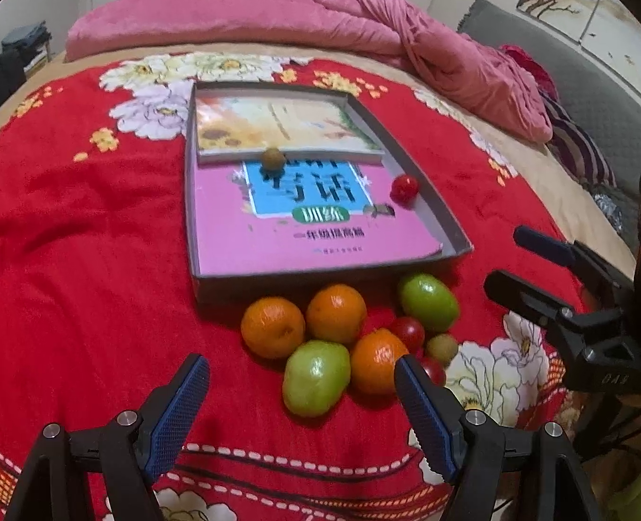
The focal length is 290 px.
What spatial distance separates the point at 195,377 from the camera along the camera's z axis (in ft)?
0.32

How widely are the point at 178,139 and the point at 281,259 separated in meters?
0.18

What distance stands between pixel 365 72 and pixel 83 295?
595 mm

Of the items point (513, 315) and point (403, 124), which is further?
point (403, 124)

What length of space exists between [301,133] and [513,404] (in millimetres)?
350

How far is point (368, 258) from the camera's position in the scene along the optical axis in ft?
0.76

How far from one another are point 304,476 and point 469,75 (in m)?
0.82

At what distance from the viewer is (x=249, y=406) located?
15.2cm

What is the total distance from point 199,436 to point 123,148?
0.882 ft

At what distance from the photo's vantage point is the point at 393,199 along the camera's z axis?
0.29 meters

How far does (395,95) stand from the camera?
46.4 centimetres

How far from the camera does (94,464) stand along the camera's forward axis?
0.05m

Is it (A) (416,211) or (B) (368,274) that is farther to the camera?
(A) (416,211)

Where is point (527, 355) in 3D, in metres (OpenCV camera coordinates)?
(0.207, 0.089, 0.224)

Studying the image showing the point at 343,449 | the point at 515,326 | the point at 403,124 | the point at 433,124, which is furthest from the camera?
the point at 433,124

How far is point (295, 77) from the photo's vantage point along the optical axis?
1.355 feet

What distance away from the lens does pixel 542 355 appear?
23.3 cm

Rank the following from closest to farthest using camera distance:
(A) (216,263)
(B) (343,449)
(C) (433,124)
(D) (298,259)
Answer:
1. (B) (343,449)
2. (A) (216,263)
3. (D) (298,259)
4. (C) (433,124)

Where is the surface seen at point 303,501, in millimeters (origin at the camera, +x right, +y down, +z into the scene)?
(-8, 143, 130)

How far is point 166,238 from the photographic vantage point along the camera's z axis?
198 mm

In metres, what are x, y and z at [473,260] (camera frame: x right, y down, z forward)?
(0.160, -0.002, 0.276)

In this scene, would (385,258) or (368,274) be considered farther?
(385,258)

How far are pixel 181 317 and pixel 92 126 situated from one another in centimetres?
27.4
